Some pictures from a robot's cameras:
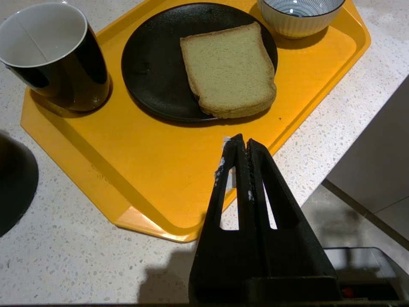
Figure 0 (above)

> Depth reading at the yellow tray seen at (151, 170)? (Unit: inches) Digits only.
12.7
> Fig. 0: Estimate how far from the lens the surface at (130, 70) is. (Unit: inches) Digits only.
14.3
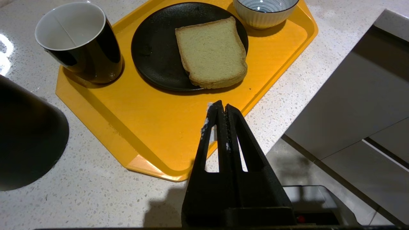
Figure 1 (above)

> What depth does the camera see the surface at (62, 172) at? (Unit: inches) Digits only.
11.6
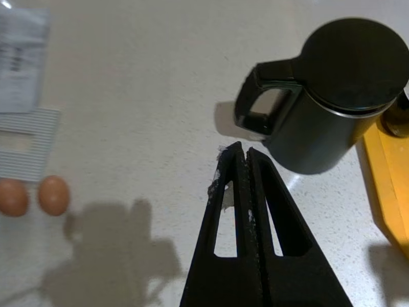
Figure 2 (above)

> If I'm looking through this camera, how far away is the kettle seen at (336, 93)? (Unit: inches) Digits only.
14.1
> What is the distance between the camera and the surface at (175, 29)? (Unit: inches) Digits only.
25.3
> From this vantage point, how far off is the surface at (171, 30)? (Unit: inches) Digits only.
25.3
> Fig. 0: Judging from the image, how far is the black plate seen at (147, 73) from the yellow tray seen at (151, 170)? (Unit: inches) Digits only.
5.3
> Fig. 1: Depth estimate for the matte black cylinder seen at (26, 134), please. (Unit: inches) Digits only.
9.9
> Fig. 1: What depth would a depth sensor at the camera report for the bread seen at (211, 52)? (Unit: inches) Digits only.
13.6
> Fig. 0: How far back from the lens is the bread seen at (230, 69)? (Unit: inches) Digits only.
13.6
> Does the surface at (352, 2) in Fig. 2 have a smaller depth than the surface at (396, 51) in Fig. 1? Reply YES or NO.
NO.
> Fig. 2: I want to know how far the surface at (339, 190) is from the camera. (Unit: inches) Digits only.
20.5
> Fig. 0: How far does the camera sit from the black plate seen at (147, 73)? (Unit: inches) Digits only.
14.6
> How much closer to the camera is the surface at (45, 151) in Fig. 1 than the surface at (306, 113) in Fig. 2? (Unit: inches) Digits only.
4.6
